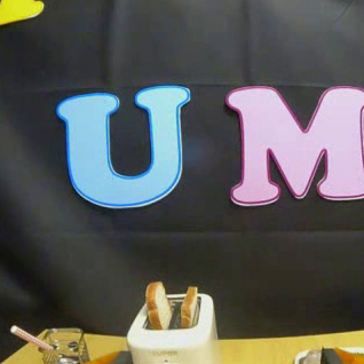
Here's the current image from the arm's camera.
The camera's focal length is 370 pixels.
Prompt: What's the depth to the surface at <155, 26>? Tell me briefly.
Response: 0.835 m, roughly.

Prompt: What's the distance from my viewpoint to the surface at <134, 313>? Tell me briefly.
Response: The surface at <134, 313> sits about 0.826 m away.

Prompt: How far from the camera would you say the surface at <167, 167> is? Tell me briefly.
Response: It's roughly 0.827 m from the lens.

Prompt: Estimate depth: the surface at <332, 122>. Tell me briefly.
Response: Around 0.811 m.

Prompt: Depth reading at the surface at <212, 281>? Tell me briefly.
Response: That's 0.819 m.

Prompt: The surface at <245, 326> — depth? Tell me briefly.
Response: That's 0.813 m.

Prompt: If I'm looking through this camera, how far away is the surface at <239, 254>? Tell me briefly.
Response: Around 0.817 m.

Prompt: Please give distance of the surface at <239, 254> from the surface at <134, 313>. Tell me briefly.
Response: I'd say 0.295 m.

